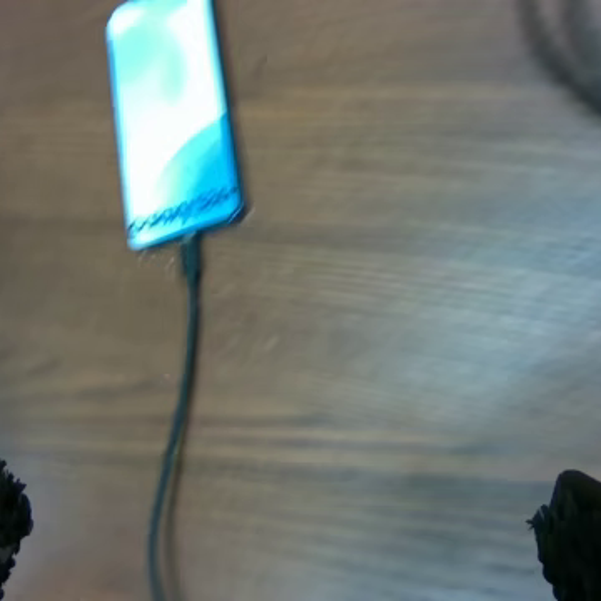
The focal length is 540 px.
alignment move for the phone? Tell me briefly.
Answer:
It needs 7.1cm to the left and 5.1cm up.
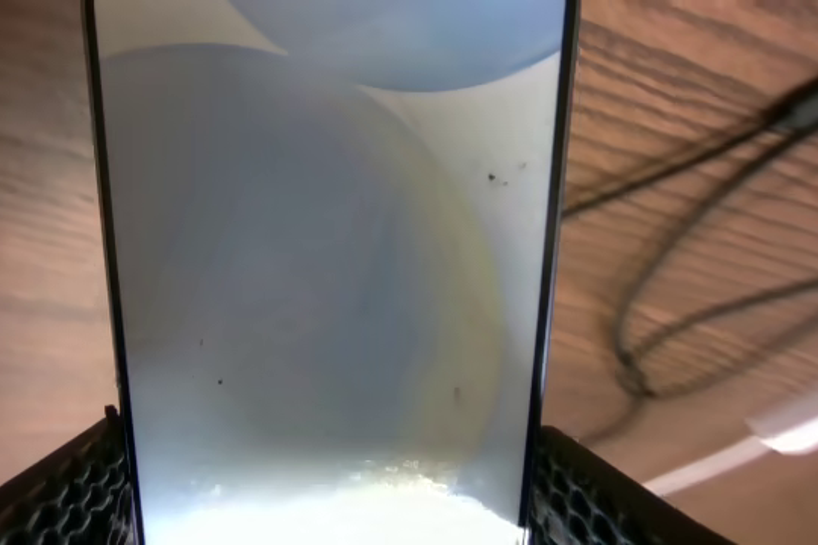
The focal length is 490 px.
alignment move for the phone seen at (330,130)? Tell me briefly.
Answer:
It needs 0.0cm to the left and 5.9cm up.
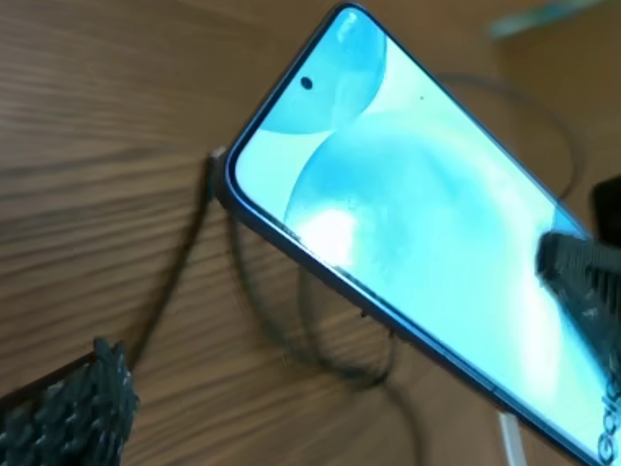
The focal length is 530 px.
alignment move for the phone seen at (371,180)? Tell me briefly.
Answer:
It needs 0.4cm to the left and 1.3cm up.
